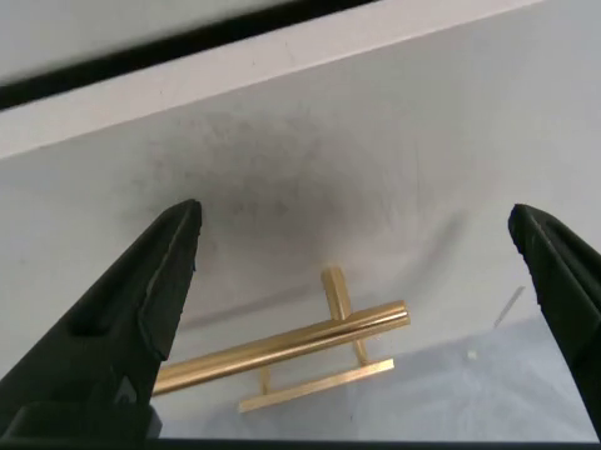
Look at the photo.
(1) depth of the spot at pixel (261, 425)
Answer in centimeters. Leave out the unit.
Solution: 56.5
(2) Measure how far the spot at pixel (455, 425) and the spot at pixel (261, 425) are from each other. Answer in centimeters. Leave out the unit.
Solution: 26.1
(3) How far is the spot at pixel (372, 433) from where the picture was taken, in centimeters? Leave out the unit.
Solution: 53.1
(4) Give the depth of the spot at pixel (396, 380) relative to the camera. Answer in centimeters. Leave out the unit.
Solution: 56.0
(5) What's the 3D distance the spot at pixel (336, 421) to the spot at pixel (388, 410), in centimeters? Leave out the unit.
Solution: 7.4
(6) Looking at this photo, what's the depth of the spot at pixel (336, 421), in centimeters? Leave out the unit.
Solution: 55.7
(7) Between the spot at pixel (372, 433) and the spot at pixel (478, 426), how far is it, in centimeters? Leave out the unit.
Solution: 13.9
